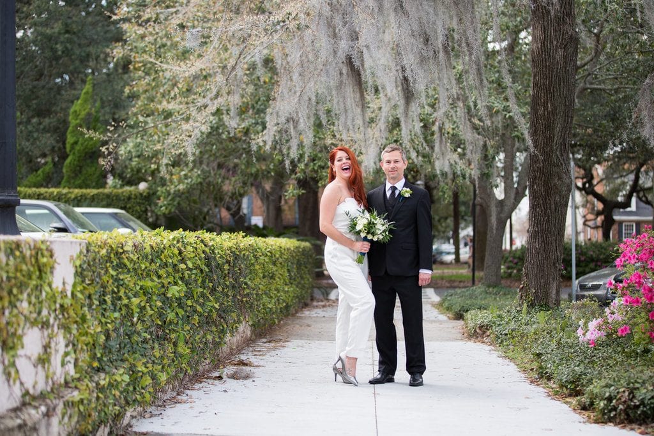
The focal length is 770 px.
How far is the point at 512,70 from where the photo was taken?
52.3ft

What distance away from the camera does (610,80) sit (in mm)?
18047

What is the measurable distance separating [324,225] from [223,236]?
1.98 meters

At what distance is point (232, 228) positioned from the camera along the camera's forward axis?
29.4 meters

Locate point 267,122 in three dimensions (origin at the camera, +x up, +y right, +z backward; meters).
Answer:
(1.43, -0.88, -11.52)

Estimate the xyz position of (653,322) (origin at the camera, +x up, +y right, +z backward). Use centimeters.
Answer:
(-82, 256, -606)

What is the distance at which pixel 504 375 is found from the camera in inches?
295

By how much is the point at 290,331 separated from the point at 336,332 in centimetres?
447

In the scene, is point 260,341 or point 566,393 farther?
point 260,341

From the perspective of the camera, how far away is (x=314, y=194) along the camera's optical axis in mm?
26219

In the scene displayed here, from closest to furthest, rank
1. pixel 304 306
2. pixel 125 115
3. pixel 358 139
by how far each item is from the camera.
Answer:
1. pixel 358 139
2. pixel 304 306
3. pixel 125 115

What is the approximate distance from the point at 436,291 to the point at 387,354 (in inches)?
631

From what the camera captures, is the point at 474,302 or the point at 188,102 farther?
the point at 188,102

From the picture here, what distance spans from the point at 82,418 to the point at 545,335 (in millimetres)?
5096

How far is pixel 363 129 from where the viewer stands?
37.5 ft

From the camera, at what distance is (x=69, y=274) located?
4.18 m

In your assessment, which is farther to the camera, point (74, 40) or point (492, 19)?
point (74, 40)

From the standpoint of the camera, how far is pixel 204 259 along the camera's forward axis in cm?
683

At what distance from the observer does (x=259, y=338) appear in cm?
1023

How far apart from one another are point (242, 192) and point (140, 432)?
2024cm

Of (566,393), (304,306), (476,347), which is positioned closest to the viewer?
(566,393)

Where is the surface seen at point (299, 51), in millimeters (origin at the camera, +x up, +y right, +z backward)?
(2359, -384, -10938)

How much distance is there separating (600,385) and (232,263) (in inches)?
150
